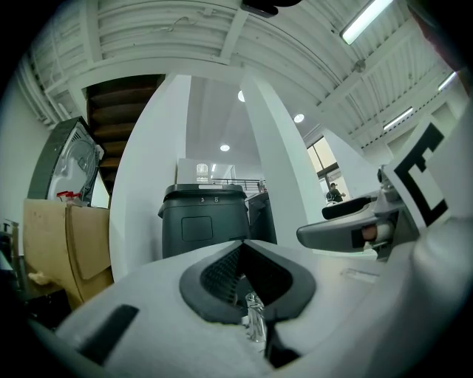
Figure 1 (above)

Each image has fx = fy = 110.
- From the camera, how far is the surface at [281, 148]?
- 0.57 m
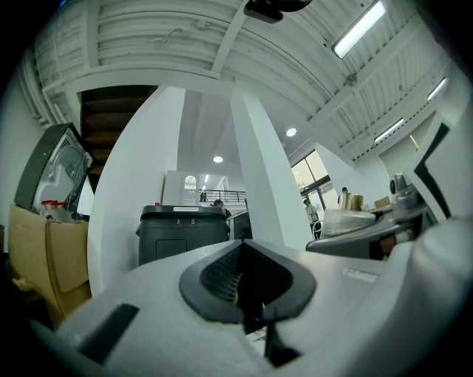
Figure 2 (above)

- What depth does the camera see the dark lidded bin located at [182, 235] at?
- 0.52 m
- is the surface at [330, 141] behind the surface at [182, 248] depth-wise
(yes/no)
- yes
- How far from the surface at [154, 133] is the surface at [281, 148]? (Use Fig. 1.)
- 0.88 m
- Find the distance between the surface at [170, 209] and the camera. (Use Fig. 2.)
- 0.49 m
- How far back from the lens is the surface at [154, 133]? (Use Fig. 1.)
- 0.66 m
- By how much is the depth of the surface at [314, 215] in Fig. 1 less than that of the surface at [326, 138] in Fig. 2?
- 1.66 m
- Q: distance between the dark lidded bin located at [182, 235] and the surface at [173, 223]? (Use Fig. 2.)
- 0.08 m
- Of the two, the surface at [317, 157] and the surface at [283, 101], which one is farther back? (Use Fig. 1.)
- the surface at [317, 157]
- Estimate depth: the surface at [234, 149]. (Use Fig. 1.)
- 5.96 m
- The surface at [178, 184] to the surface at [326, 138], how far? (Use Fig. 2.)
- 3.21 m
